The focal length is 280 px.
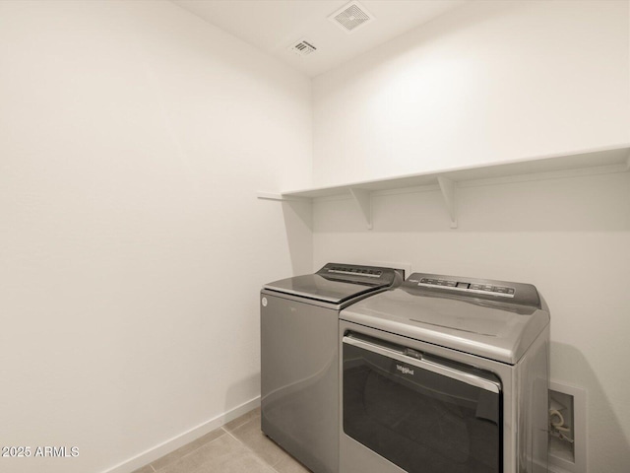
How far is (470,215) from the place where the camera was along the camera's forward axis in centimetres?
162

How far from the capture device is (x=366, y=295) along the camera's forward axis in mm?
1493

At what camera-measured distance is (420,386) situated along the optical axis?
3.32 ft

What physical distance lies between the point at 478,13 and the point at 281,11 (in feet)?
3.71

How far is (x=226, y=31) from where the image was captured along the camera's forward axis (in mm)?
1875

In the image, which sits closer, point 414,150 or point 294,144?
point 414,150

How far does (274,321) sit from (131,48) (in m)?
1.64

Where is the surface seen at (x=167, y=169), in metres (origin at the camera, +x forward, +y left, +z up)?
(1.60, 0.83, 0.38)

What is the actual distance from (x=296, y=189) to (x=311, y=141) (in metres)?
0.55

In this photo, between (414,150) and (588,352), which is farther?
(414,150)

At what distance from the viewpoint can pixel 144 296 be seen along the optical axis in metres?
1.52

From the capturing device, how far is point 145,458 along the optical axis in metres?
1.49

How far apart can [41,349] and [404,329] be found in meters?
1.53

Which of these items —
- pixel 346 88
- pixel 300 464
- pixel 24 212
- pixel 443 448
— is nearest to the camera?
pixel 443 448

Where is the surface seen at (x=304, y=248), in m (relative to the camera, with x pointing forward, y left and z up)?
(2.39, 0.09, -0.10)

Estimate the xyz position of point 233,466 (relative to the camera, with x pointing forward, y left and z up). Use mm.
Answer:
(1481, 424, -1200)

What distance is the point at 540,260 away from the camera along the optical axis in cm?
141

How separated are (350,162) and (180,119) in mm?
1198

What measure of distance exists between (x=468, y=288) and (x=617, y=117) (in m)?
0.97

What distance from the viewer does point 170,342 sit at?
1.62 m

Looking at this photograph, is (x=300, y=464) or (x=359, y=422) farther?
(x=300, y=464)

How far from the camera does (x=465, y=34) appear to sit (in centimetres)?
163

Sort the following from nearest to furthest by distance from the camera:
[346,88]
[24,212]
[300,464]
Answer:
[24,212] < [300,464] < [346,88]
